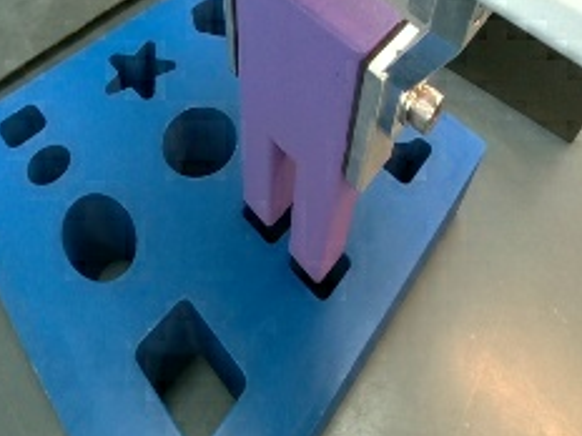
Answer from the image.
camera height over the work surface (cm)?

about 21.0cm

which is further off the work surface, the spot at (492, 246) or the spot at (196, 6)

the spot at (196, 6)

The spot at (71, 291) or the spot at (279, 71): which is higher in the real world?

the spot at (279, 71)

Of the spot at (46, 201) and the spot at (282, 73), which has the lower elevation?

the spot at (46, 201)

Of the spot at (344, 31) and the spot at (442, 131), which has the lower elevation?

the spot at (442, 131)

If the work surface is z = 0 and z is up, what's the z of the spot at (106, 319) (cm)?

about 4.9cm

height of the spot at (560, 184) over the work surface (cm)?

about 0.0cm

